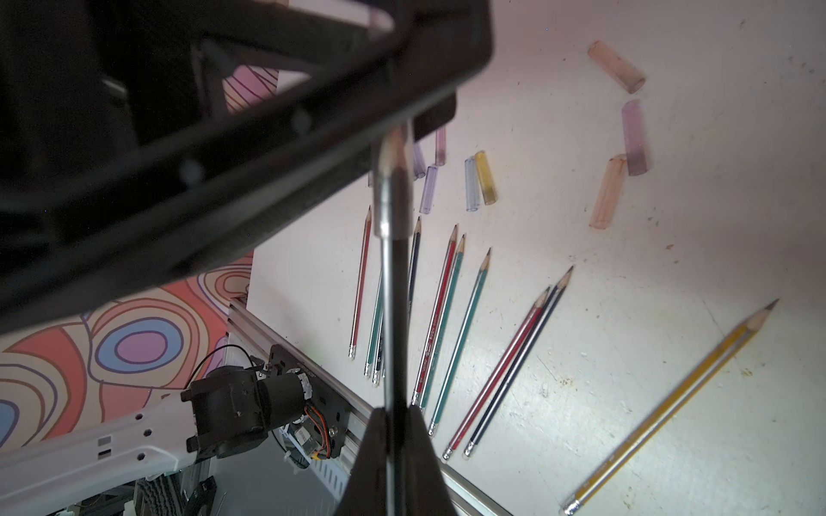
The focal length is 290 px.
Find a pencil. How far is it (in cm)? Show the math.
Position in the image: (560, 285)
Opposite edges: (465, 456), (571, 267)
Apparent size = √((571 - 465)² + (456 - 267)²) = 217 px
Actual size ≈ 18.5 cm
Depth = focal length × actual size / apparent size = 290 × 18.5 / 217 = 24.7 cm
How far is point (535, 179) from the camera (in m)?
0.252
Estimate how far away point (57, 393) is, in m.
0.470
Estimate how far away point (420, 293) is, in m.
0.317
